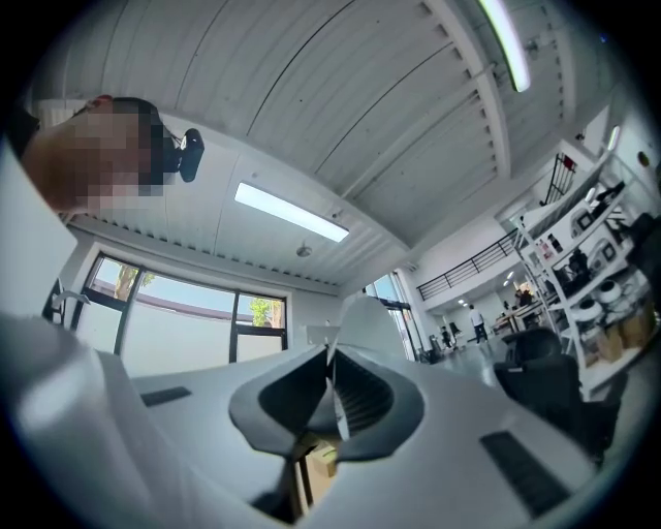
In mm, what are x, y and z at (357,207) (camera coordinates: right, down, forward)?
(280, -681, 1647)

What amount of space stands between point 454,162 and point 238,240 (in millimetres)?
2926

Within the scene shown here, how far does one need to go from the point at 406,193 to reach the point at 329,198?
0.987m

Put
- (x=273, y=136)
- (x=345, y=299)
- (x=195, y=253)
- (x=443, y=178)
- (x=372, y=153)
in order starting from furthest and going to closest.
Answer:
(x=345, y=299)
(x=195, y=253)
(x=443, y=178)
(x=372, y=153)
(x=273, y=136)

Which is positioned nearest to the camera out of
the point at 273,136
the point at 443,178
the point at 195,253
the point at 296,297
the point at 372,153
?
the point at 273,136

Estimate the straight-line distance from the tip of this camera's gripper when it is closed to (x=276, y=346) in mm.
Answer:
2845

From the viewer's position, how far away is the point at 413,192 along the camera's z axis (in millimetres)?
1688

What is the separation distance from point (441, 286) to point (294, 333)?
3.957m

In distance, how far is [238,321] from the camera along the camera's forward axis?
2251mm

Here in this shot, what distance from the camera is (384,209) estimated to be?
1876 millimetres

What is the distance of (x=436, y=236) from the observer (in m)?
2.156

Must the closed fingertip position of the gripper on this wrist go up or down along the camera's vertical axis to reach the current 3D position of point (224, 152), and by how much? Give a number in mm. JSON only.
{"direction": "up", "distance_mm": 1076}

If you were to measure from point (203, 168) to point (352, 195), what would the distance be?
1566 millimetres

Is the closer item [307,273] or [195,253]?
[195,253]

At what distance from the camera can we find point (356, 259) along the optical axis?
2793 mm

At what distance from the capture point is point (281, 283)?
2730 millimetres

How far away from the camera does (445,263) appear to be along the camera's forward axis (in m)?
3.732

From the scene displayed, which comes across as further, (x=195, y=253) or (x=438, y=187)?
(x=195, y=253)

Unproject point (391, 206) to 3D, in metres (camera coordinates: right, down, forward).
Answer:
(0.760, -0.800, 1.845)

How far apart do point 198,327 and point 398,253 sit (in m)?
3.372

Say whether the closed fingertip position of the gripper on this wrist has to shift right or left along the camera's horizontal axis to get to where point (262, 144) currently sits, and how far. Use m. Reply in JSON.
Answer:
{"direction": "left", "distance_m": 0.592}

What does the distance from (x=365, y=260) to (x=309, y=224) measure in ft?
5.407

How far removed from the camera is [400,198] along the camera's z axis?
1753mm

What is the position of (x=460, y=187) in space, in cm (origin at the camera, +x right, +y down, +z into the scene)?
(173.1, -110.1, 162.2)

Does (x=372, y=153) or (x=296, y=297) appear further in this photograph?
(x=296, y=297)

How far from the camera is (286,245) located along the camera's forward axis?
7.242 feet

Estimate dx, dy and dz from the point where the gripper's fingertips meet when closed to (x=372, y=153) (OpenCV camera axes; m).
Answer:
(0.386, -1.153, 1.158)
